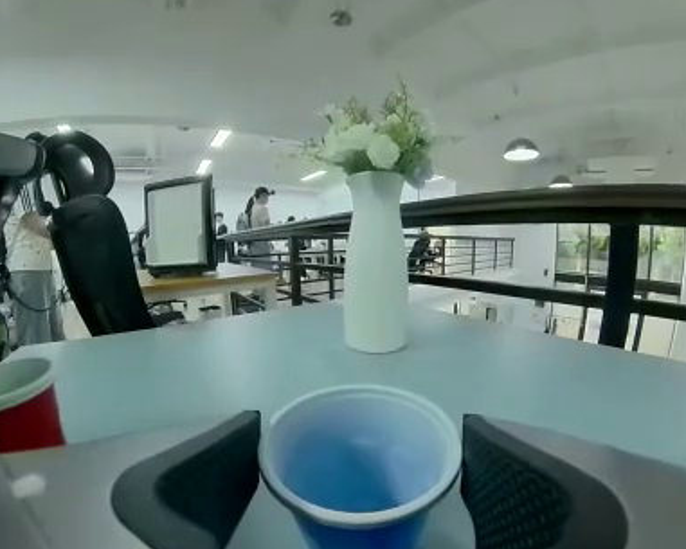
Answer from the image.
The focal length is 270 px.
Question: distance camera pixel <580, 123>
No need to be exact. Don't use digits.
Answer: Three hundred fifty-eight centimetres

Question: Is pixel <434, 99> farther from the camera than pixel <285, 71>, or is it the other way around?
Answer: Pixel <434, 99>

Question: Can you tell me which is farther away, pixel <557, 346> or pixel <575, 137>?
Answer: Pixel <575, 137>

Question: Camera distance of pixel <364, 296>? No need to be exact. Don't use digits.
Answer: Thirty-six centimetres

Question: Report the depth value at pixel <128, 351>. No need to be exact. Don't use digits.
Answer: Thirty-six centimetres

Question: What is the Euclidean distance between pixel <580, 123> and pixel <557, 346>? No need to be exact. Don't use digits.
Answer: Five hundred eighty-three centimetres

